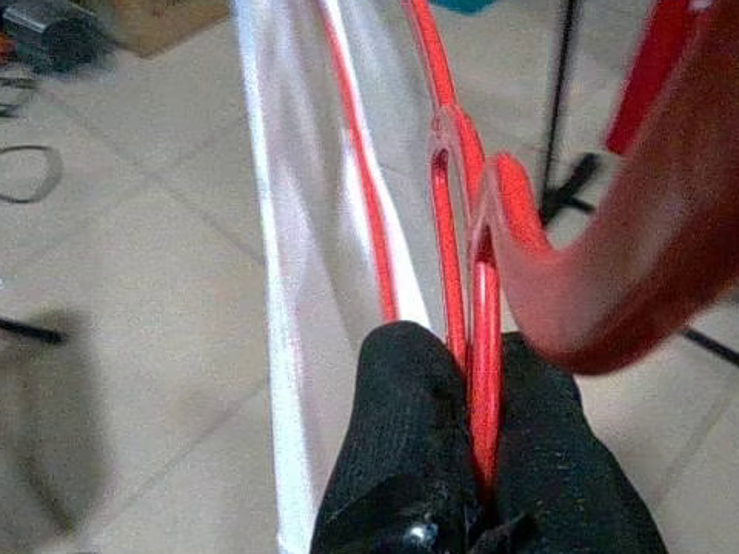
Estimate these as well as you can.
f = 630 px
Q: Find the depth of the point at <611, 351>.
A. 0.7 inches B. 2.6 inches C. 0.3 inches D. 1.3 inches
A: B. 2.6 inches
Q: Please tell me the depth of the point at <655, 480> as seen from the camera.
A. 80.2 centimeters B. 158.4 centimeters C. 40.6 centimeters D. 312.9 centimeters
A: A. 80.2 centimeters
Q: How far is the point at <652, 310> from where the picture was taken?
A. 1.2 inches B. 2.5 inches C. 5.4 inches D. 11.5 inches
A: B. 2.5 inches
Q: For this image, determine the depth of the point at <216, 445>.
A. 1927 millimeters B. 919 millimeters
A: B. 919 millimeters
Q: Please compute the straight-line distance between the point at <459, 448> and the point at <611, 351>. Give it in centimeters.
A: 2.0 centimeters
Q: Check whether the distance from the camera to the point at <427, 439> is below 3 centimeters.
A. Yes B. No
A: B. No
